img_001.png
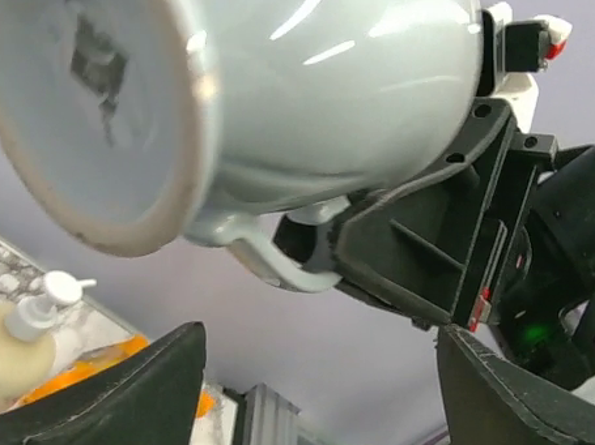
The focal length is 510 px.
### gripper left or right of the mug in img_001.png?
right

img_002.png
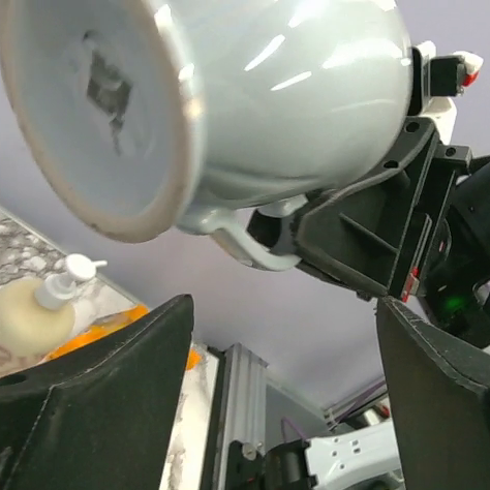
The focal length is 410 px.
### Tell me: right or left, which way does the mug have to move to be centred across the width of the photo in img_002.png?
right

